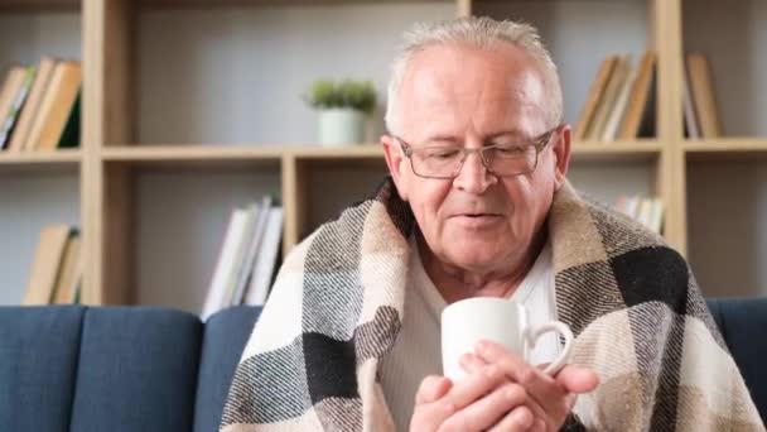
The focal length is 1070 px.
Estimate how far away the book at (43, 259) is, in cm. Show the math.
Edges: (57, 224), (35, 305)
Physical size ≈ 21.1 cm
Size in the image = √((57 − 35)² + (305 − 224)²) = 84 px
Depth = focal length × physical size ÷ size in the image = 1070 × 21.1 ÷ 84 = 268.8 cm
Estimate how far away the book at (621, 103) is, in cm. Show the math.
Edges: (635, 65), (607, 141)
Physical size ≈ 20.2 cm
Size in the image = √((635 − 607)² + (141 − 65)²) = 81 px
Depth = focal length × physical size ÷ size in the image = 1070 × 20.2 ÷ 81 = 266.8 cm
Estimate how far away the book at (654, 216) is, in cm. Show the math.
Edges: (658, 198), (654, 232)
Physical size ≈ 8.1 cm
Size in the image = √((658 − 654)² + (232 − 198)²) = 34 px
Depth = focal length × physical size ÷ size in the image = 1070 × 8.1 ÷ 34 = 254.9 cm
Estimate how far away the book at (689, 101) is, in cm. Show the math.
Edges: (684, 63), (694, 139)
Physical size ≈ 18.8 cm
Size in the image = √((694 − 684)² + (139 − 63)²) = 77 px
Depth = focal length × physical size ÷ size in the image = 1070 × 18.8 ÷ 77 = 261.2 cm
